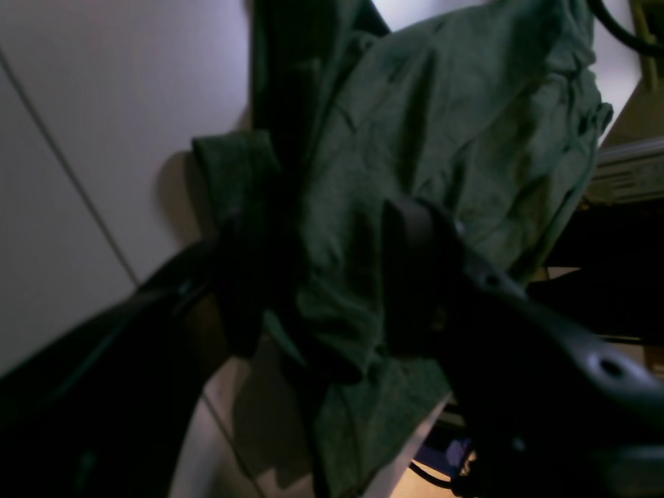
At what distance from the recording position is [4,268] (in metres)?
0.105

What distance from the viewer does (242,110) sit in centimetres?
15.8

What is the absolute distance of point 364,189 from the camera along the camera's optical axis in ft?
0.578

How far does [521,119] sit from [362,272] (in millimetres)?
276

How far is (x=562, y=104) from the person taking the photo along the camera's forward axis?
17.32 inches

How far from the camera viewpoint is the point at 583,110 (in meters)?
0.503

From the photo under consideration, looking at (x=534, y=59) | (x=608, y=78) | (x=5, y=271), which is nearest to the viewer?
(x=5, y=271)

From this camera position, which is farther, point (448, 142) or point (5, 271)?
point (448, 142)

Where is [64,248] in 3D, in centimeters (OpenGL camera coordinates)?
(-8.1, 0.0, -11.4)

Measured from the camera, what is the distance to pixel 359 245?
6.47 inches

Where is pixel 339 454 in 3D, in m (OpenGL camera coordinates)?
(0.003, -0.084, -0.152)

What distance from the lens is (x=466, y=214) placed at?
26.1 cm

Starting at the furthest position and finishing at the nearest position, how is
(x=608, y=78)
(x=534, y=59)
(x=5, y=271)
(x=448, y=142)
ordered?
(x=608, y=78) → (x=534, y=59) → (x=448, y=142) → (x=5, y=271)

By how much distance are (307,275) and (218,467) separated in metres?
0.080

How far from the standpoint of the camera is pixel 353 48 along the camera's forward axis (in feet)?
0.670

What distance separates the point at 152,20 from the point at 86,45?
0.026 meters

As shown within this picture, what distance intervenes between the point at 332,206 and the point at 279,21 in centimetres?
8.5

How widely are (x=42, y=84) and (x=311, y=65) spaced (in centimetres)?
9.5

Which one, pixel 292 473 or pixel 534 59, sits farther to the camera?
pixel 534 59

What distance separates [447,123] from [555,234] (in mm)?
175

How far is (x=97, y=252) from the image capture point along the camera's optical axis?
0.120 m

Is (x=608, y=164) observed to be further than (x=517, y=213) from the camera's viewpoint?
Yes

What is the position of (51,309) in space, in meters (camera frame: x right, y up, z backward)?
(-0.083, -0.018, -0.111)
